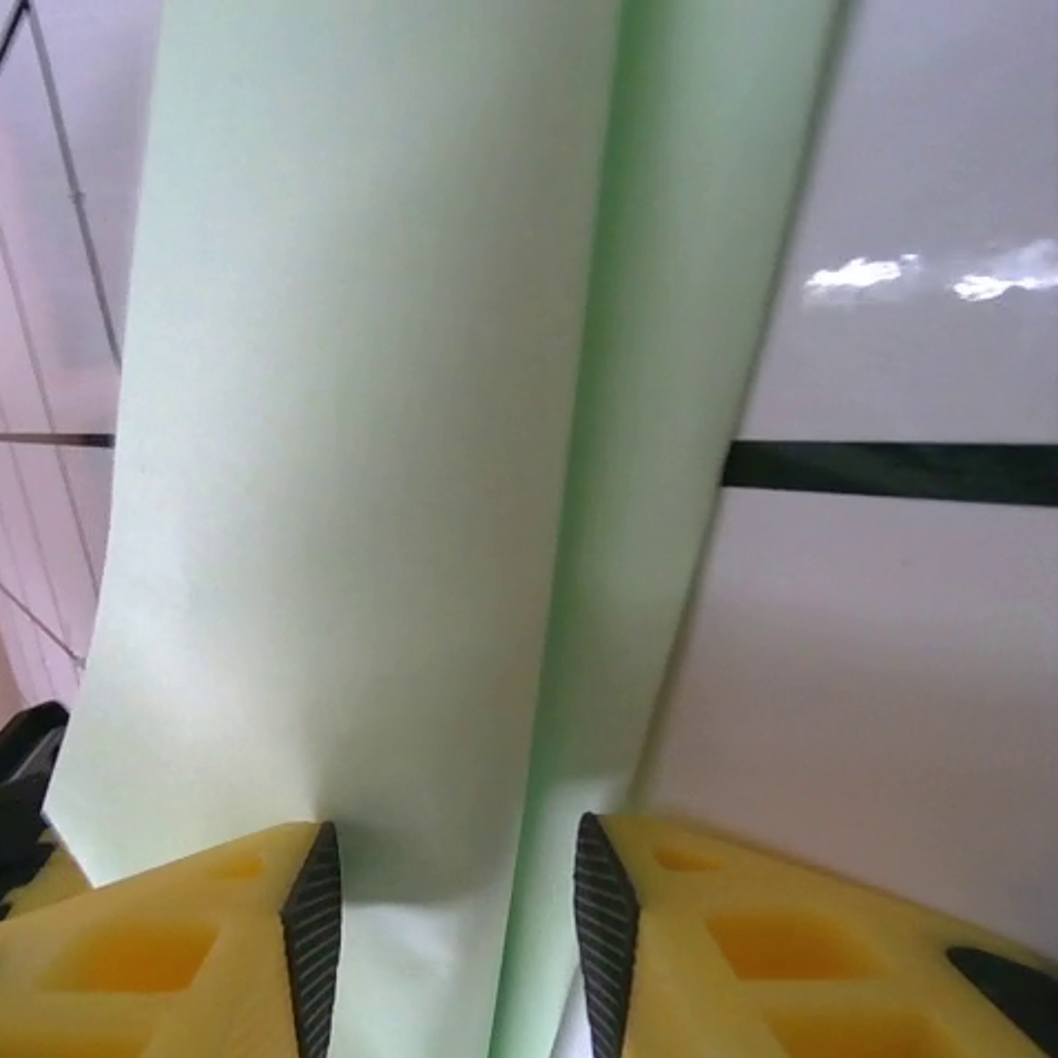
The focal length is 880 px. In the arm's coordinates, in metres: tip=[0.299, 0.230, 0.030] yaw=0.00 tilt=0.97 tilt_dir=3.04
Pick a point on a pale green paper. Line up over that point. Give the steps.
Pale green paper: pixel (718, 76)
Going straight down, the gripper lands at: (568, 807)
Offset right in the image ~ 0.013 m
Offset up in the image ~ 0.074 m
Image right, in the arm's axes = (cos(yaw), sin(yaw)) = (cos(0.00), sin(0.00)) = (1.000, 0.000)
Image up, in the arm's axes = (-sin(yaw), cos(yaw)) = (0.000, 1.000)
Move = offset right * image right + offset up * image up = 0.013 * (1.000, 0.000) + 0.074 * (0.000, 1.000) = (0.013, 0.074) m
New position = tip + move = (0.299, 0.230) + (0.013, 0.074) = (0.312, 0.304) m
Distance to move = sqrt(0.013**2 + 0.074**2) = 0.075 m
Lined up before the move (within 0.02 m)? 0.075 >= 0.02, so no
